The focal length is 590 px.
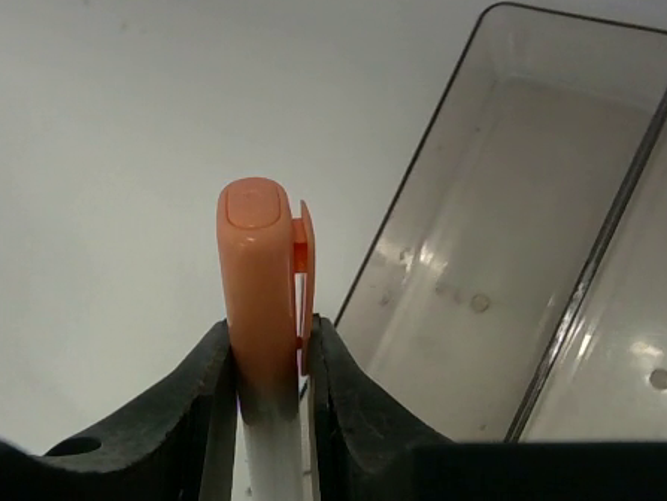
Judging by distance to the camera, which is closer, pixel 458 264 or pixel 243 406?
pixel 243 406

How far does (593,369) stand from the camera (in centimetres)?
25.8

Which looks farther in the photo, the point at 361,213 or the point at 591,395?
the point at 361,213

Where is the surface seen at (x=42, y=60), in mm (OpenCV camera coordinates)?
(-227, -149, 445)

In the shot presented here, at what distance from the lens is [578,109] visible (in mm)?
287

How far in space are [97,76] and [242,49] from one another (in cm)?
12.1

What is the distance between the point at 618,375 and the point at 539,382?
32 mm

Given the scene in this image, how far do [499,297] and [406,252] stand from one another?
0.166ft

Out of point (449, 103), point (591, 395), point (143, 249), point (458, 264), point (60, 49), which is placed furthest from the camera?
point (60, 49)

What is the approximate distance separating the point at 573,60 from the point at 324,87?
13.2 centimetres

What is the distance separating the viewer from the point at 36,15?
1.516ft

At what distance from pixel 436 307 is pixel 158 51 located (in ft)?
0.862

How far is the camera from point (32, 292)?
1.281ft

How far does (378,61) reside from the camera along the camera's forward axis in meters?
0.336

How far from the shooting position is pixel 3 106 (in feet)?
1.479

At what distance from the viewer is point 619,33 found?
0.271 metres

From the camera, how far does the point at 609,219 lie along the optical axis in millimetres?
271

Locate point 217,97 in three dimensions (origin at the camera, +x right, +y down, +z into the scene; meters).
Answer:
(-0.074, -0.097, 0.372)

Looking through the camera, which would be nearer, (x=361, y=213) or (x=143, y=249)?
(x=361, y=213)

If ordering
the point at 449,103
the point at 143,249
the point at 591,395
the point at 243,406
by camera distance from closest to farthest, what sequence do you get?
the point at 243,406 → the point at 591,395 → the point at 449,103 → the point at 143,249

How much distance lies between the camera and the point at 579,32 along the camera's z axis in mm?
286

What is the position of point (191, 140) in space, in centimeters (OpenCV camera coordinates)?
(-9.0, -7.0, 37.1)

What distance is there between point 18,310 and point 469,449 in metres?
0.423
